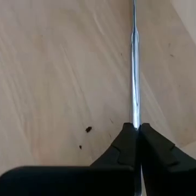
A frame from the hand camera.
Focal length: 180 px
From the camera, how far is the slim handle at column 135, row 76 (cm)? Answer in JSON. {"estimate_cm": 12.6}
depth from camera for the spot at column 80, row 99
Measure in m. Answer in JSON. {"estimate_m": 0.128}
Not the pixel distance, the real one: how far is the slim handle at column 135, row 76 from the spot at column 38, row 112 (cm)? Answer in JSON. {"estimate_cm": 7.3}
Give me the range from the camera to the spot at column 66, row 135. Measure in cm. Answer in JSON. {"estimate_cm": 12.4}
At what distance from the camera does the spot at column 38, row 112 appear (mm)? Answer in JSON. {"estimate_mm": 130}
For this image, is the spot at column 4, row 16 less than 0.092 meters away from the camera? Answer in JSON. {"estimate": false}
